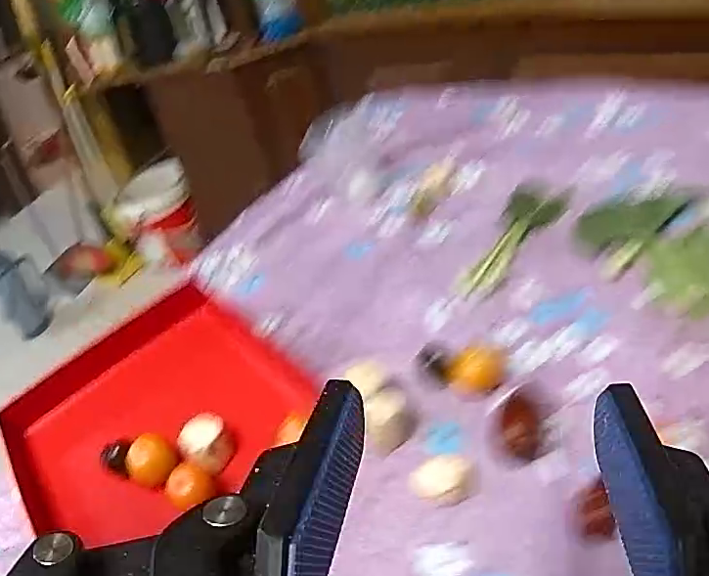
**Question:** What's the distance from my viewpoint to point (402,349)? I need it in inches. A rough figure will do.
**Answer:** 18

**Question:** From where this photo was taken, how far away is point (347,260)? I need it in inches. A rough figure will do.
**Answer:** 22

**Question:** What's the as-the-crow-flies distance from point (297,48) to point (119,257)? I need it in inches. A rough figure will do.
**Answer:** 48

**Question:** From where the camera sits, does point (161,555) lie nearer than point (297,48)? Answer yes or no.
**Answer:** Yes

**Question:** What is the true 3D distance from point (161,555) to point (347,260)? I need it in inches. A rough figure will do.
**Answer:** 20

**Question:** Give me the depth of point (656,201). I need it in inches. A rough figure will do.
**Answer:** 18

